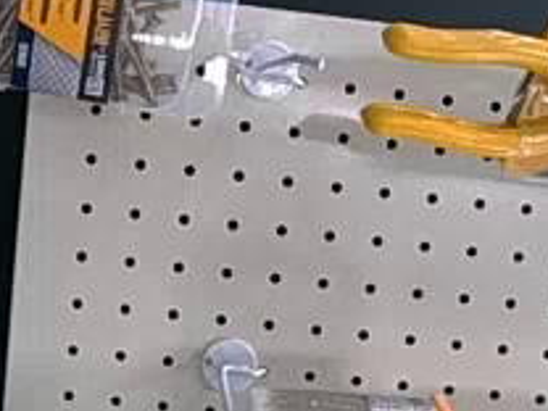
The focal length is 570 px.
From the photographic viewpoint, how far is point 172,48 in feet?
0.840

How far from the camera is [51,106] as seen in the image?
1.051 ft

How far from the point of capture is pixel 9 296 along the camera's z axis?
338mm

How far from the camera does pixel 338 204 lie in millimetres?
355

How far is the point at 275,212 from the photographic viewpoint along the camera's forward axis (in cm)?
35.0

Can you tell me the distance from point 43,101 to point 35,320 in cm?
13.3

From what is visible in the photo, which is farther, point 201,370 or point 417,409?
point 201,370

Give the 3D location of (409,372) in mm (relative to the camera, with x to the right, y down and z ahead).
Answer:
(83, 105, 374)

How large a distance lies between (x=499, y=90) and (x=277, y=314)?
190 millimetres

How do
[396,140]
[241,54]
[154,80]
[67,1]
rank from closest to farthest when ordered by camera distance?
[67,1], [154,80], [241,54], [396,140]

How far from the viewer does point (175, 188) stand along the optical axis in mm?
339

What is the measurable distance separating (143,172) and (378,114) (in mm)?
142

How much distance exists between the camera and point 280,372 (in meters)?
0.361

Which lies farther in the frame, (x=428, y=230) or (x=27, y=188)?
(x=428, y=230)

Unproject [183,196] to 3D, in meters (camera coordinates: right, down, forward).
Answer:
(-0.055, -0.006, 0.340)

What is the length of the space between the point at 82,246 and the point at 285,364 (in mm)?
146

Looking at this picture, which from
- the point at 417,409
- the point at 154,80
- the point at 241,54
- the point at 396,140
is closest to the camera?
the point at 154,80

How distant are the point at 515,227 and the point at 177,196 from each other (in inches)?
8.20

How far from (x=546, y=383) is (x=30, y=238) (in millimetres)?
337

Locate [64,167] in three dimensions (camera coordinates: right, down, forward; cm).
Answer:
(-12.5, -2.3, 32.6)

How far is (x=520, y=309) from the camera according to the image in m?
0.381

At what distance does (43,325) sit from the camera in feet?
1.101
